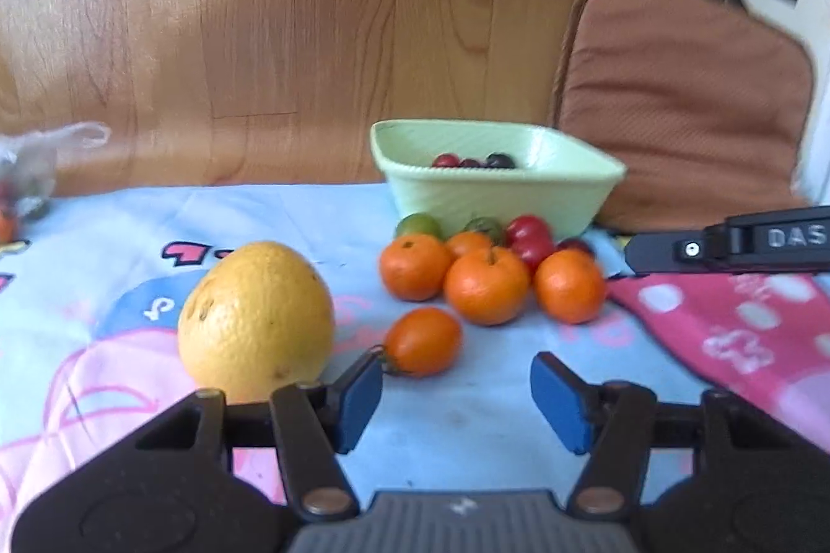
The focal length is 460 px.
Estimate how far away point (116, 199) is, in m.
0.318
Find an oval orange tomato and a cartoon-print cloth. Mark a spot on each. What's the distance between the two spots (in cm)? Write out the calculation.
Oval orange tomato: pixel (424, 340), depth ≈ 18.5 cm
Cartoon-print cloth: pixel (80, 226), depth ≈ 27.3 cm
Offset across the image ≈ 29.5 cm
Depth offset = 27.3 - 18.5 = 8.8 cm
Total distance = sqrt(offset across the image^2 + depth offset^2) = sqrt(29.5^2 + 8.8^2) = 30.8 cm
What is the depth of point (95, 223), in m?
0.281
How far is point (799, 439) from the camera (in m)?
0.061
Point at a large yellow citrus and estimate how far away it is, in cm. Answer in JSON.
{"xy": [256, 318], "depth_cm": 14.8}
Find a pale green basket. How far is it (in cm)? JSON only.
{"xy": [495, 195], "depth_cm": 28.1}
